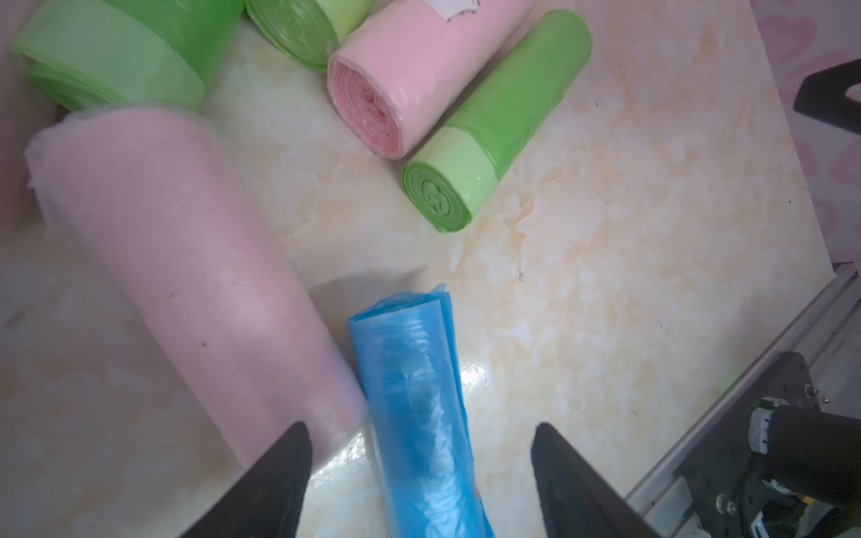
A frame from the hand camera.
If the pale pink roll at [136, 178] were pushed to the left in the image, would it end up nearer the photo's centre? no
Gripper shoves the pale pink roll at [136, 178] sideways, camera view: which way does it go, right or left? left
